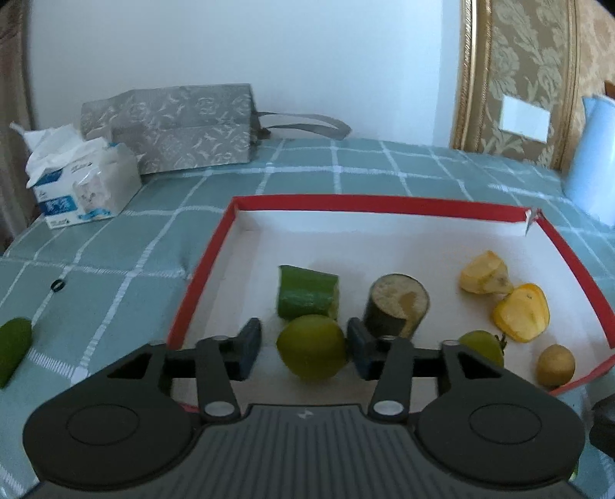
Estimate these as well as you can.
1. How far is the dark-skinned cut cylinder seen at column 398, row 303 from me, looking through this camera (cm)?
14.9 cm.
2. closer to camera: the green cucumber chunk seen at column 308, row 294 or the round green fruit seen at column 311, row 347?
The round green fruit.
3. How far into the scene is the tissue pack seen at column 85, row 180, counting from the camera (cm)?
25.7 cm.
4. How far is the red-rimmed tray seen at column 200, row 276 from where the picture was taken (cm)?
17.9 cm.
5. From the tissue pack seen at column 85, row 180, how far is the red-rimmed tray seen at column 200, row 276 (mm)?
230 mm.
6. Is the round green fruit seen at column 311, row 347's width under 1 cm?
No.
